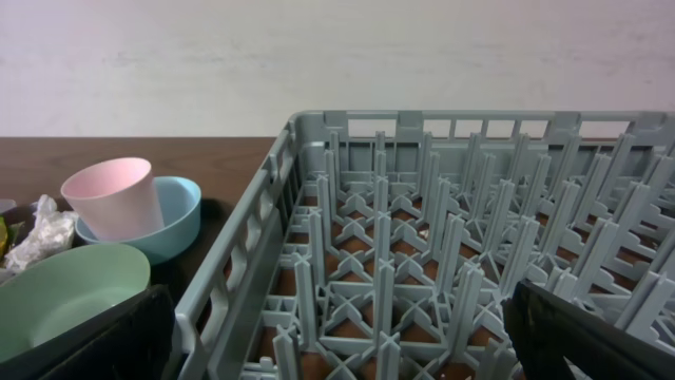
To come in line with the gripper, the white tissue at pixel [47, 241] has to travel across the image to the right.
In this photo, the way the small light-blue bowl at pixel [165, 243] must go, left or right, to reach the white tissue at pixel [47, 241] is left.
